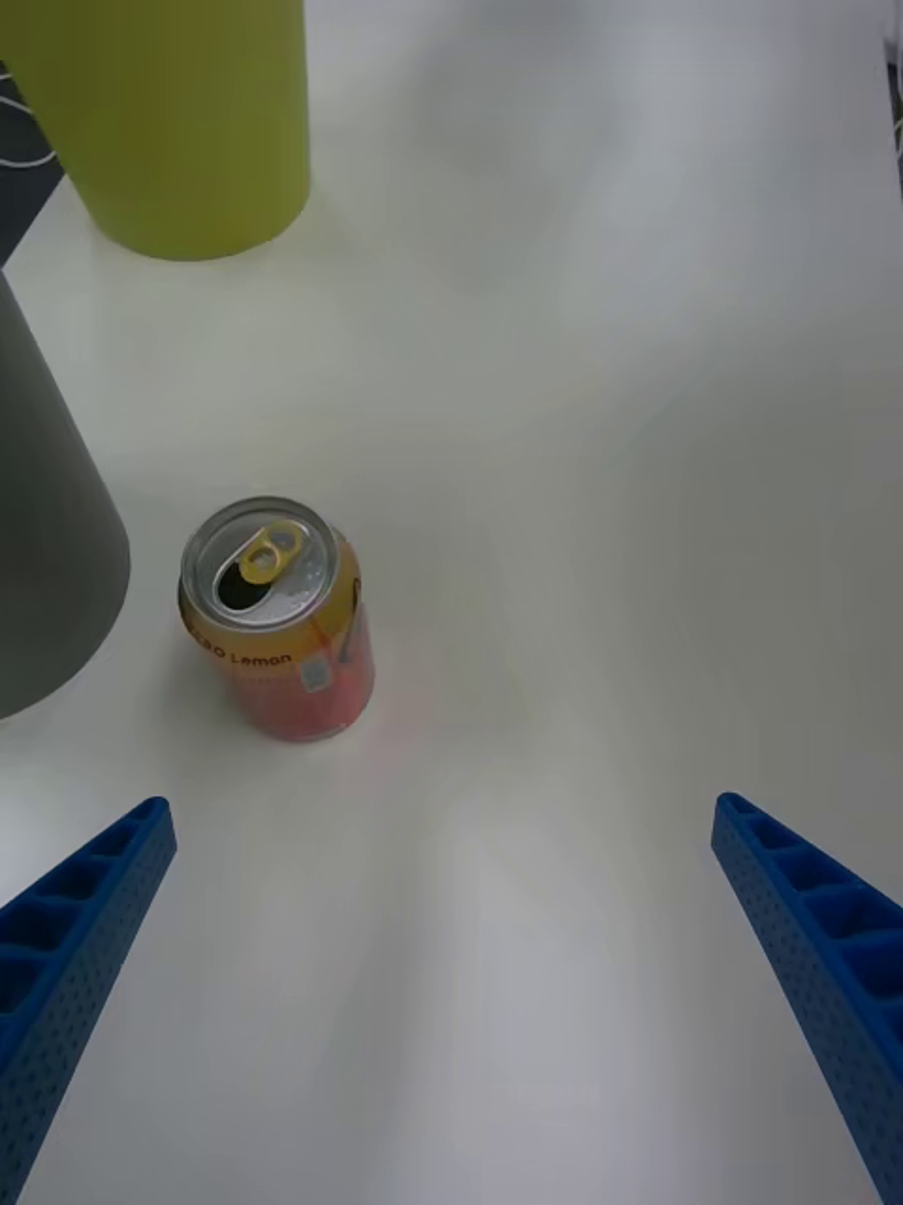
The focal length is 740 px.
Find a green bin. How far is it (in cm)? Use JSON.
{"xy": [179, 113], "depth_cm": 40.3}
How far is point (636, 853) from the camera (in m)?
0.33
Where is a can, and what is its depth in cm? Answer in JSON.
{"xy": [283, 631], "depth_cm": 24.7}
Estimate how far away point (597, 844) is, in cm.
33.5
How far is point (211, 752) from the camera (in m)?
0.35
